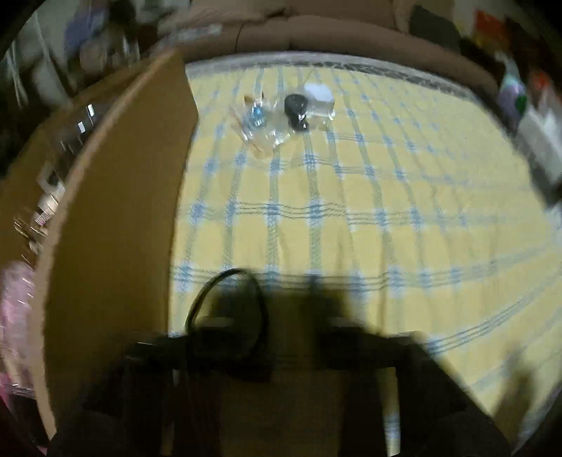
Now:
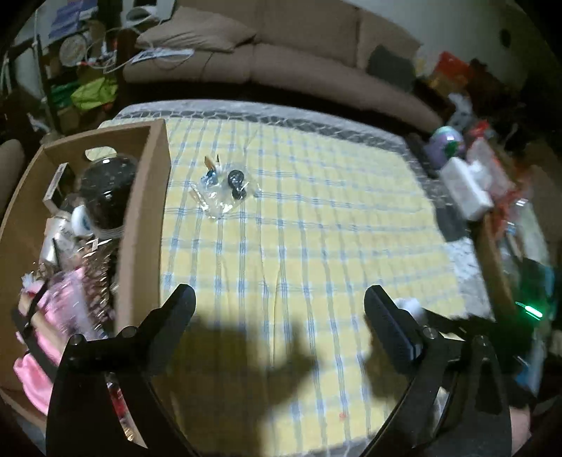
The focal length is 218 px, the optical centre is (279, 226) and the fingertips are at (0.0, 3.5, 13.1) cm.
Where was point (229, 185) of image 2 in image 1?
[285, 111]
